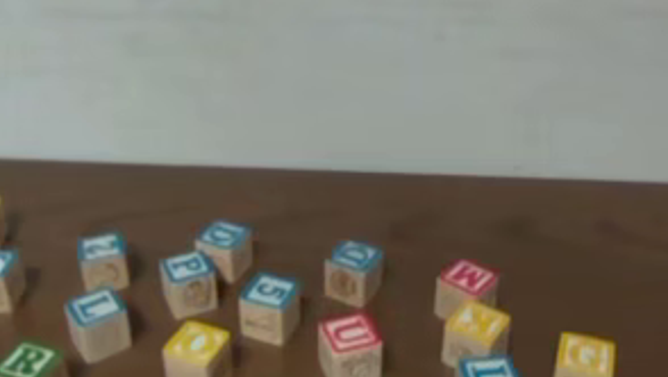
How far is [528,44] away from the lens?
1.945ft

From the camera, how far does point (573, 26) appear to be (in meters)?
0.583

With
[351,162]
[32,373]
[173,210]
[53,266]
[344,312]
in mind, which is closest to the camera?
[32,373]

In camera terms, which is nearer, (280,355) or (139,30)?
(280,355)

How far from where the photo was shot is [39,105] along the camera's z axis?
65.6 centimetres

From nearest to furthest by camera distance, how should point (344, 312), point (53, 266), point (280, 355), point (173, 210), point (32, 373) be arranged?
1. point (32, 373)
2. point (280, 355)
3. point (344, 312)
4. point (53, 266)
5. point (173, 210)

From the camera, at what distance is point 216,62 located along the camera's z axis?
0.621 m

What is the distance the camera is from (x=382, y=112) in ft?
2.079

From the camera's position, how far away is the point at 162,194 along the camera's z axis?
63.2 cm

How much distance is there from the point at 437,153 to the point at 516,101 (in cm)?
8.2

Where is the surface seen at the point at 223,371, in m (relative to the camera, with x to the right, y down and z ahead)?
(-0.065, 0.107, 0.437)

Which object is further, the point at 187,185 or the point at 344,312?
the point at 187,185

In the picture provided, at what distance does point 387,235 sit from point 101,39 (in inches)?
11.52

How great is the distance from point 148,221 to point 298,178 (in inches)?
5.42

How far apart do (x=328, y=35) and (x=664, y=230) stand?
0.310 m

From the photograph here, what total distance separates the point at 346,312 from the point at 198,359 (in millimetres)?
117

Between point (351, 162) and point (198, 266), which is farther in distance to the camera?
point (351, 162)

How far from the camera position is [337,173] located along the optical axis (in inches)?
25.95

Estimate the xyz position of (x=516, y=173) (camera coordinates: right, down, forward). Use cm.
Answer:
(16.2, -1.4, 65.6)

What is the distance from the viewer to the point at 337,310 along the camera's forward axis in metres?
0.503

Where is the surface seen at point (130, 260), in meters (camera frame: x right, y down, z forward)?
(-0.152, 0.053, 0.551)

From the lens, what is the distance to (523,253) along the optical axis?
55.8 centimetres

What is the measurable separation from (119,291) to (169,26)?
22.7 cm
